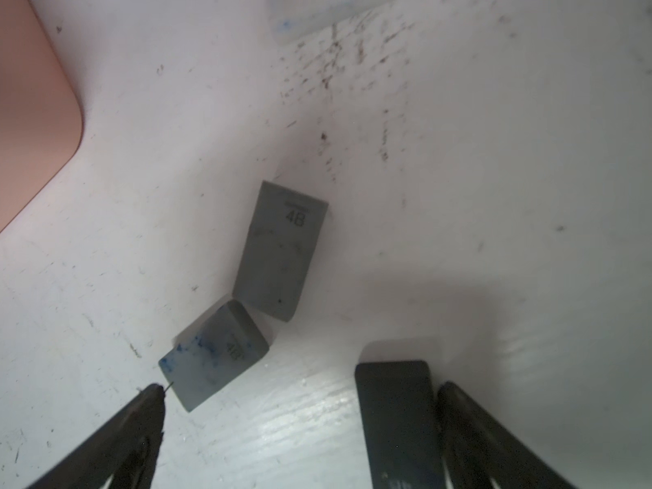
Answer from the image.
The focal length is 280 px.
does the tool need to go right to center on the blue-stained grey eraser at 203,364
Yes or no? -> no
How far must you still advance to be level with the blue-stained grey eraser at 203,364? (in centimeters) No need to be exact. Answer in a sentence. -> The forward offset of the blue-stained grey eraser at 203,364 from the gripper's fingertips along the approach axis is 2 centimeters.
